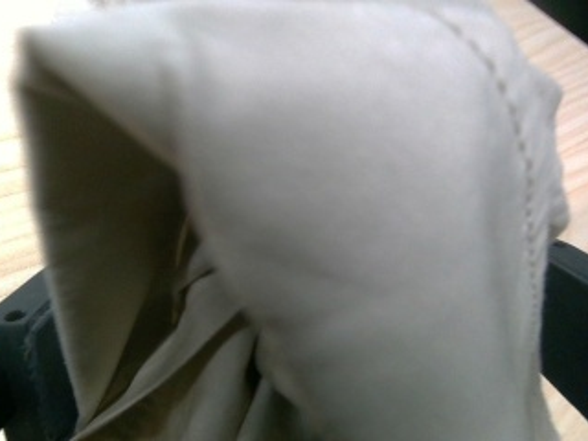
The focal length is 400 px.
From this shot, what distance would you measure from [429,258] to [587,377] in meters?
0.047

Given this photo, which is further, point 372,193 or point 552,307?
point 552,307

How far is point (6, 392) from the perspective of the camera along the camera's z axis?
5.8 centimetres

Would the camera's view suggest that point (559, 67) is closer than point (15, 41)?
No

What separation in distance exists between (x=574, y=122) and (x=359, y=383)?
27.2 cm

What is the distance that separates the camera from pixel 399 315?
0.053 metres

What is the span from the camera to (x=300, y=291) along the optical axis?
0.175 ft

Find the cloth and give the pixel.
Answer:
(362, 184)

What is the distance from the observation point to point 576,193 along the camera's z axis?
0.703 ft

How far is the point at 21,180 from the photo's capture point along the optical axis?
0.132 m

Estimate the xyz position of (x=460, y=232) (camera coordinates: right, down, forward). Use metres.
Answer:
(0.023, 0.002, 0.056)

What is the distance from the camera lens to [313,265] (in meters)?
0.053

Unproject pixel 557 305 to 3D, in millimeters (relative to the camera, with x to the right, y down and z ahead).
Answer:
(51, 17, 79)

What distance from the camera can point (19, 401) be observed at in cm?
5.9

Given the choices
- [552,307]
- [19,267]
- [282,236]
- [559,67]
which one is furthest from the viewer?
[559,67]

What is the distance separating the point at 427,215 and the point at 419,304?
0.039 ft

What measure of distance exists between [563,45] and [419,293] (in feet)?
1.155

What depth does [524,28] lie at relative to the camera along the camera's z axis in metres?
0.312
